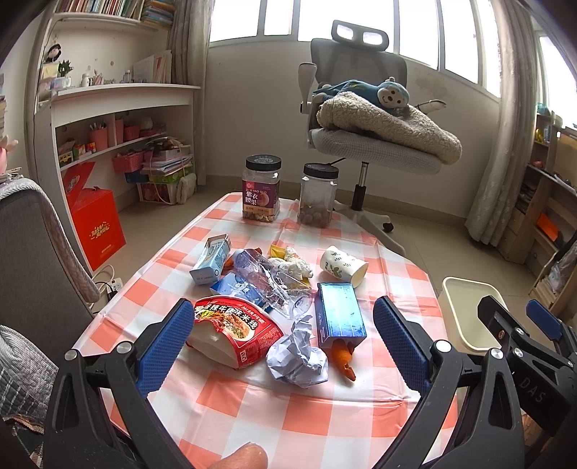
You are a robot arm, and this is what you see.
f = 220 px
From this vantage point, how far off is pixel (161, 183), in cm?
I'd say 121.7 cm.
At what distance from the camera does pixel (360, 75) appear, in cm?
Approximately 87.4 cm.
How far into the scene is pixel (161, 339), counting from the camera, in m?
That's 0.074 m.
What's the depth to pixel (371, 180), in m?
Estimated at 1.386 m.
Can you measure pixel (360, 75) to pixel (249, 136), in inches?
32.0 in
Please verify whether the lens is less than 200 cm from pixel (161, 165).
Yes
